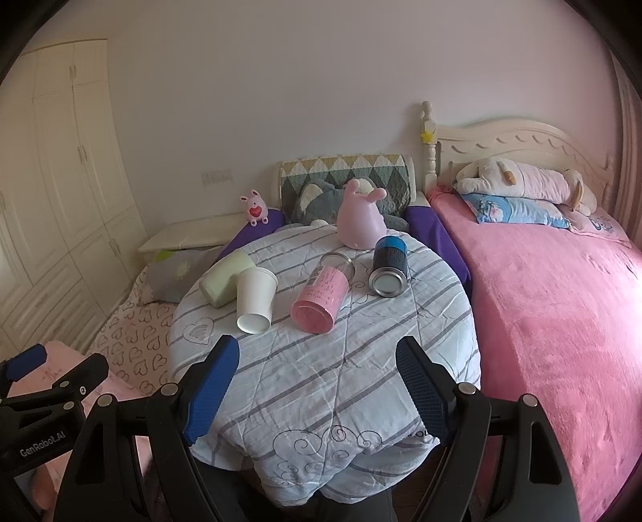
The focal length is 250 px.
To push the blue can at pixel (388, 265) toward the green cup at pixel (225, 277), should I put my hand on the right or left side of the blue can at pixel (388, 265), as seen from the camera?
Right
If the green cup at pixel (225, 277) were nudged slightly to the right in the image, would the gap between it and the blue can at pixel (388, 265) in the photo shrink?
Yes
